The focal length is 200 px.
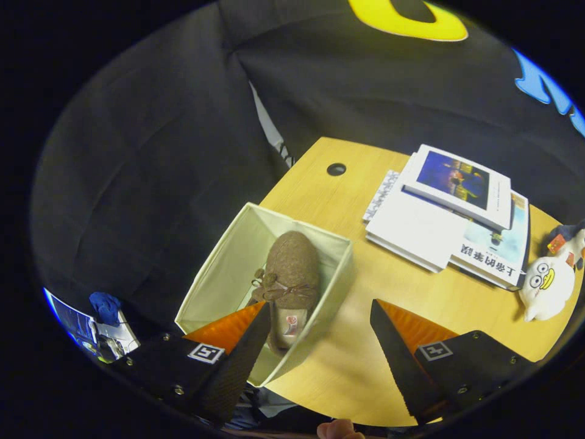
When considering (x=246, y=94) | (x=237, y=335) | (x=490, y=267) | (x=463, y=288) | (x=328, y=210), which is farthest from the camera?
(x=246, y=94)

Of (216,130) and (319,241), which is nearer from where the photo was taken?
(319,241)

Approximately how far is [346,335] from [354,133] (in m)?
0.67

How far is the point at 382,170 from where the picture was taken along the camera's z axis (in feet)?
1.68

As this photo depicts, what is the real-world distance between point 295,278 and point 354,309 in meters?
0.18

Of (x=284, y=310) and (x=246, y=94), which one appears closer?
(x=284, y=310)

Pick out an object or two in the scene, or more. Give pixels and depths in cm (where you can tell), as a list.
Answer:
- wooden table [347,372]: 25.6 cm
- open cream fabric storage box [212,274]: 31.7 cm
- penguin plush toy [554,274]

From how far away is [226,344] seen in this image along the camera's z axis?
81 millimetres

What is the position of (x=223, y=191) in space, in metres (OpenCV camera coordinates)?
(-0.318, -0.148, 0.870)

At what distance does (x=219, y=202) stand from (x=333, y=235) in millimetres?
753

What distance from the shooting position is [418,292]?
0.30 metres

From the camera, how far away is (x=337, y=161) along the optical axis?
58.7 cm

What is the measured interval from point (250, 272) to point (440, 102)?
25.69 inches

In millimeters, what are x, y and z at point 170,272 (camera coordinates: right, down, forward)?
(-595, 274, 802)

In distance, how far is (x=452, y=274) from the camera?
293 millimetres

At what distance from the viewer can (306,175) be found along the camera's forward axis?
0.59 m

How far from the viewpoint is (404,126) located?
44.9cm

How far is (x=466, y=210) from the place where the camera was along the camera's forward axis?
26.7cm
